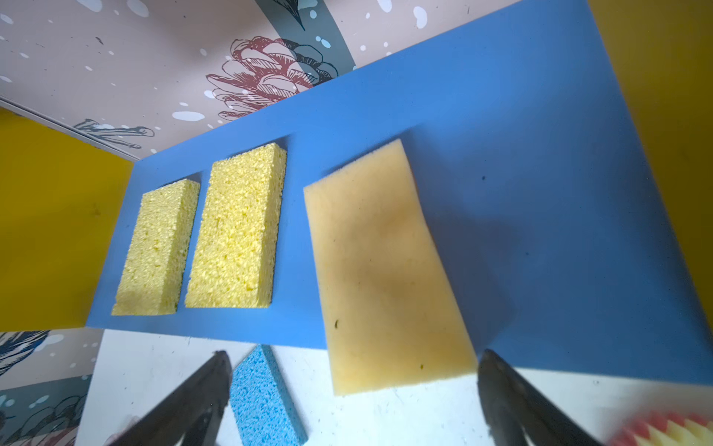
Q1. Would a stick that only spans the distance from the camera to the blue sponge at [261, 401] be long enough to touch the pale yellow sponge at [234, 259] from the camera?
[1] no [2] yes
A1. [2] yes

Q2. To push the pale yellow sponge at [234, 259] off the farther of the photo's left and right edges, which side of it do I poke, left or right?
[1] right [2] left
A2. [2] left

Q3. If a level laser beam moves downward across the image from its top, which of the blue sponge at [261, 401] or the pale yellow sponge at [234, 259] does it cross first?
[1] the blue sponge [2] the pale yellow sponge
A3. [2] the pale yellow sponge

